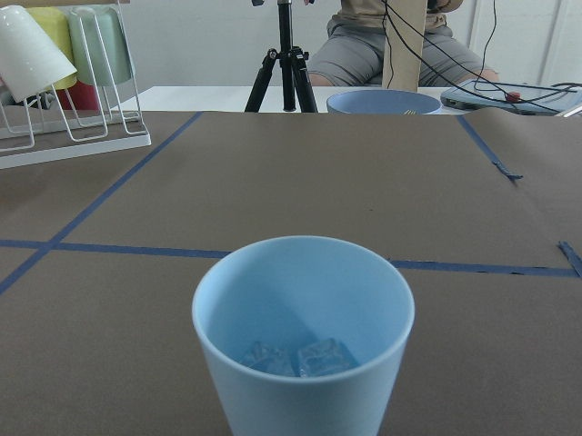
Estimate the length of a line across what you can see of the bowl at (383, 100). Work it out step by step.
Actual size ≈ 19.8 cm
Edges: (326, 101), (439, 101)
Size in the image = 439 - 326 = 113 px
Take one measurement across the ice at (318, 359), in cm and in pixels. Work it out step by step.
Actual size ≈ 2.2 cm
Edges: (299, 365), (347, 351)
Size in the image = √((347 - 299)² + (365 - 351)²) = 50 px
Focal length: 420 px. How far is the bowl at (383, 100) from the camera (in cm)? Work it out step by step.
Depth = focal length × actual size / size in the image = 420 × 19.8 / 113 = 73.6 cm
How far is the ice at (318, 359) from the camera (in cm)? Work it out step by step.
Depth = focal length × actual size / size in the image = 420 × 2.2 / 50 = 18.5 cm
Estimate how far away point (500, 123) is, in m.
0.595
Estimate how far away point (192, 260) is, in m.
0.319
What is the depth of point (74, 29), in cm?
49.8
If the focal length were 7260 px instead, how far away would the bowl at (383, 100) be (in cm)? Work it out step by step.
Depth = focal length × actual size / size in the image = 7260 × 19.8 / 113 = 1272.1 cm
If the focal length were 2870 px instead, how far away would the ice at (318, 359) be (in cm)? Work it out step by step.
Depth = focal length × actual size / size in the image = 2870 × 2.2 / 50 = 126.3 cm
